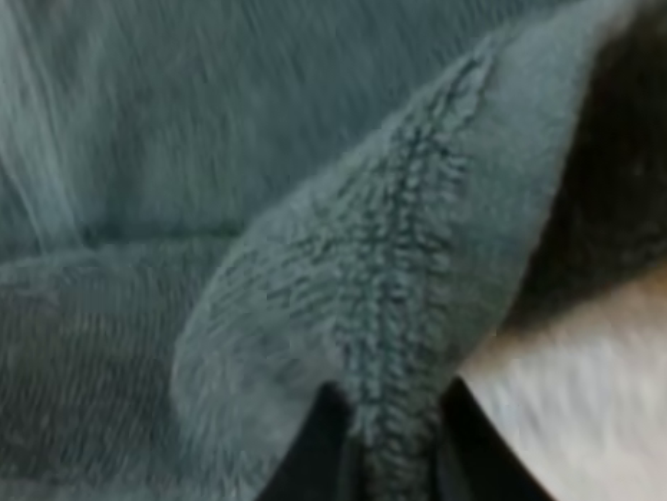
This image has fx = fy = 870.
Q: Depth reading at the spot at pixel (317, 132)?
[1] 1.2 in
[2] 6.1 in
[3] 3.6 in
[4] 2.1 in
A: 2
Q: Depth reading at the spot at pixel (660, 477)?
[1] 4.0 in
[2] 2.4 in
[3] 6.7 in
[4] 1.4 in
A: 3
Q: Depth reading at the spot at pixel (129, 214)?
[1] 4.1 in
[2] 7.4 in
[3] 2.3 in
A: 2
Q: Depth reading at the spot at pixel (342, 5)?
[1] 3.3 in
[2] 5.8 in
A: 2
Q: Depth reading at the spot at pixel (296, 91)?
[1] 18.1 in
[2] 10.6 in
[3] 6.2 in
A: 3
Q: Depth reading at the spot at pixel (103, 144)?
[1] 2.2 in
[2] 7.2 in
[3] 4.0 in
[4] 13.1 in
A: 2
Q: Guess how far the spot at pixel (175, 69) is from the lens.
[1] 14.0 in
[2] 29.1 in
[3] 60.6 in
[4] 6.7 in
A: 4
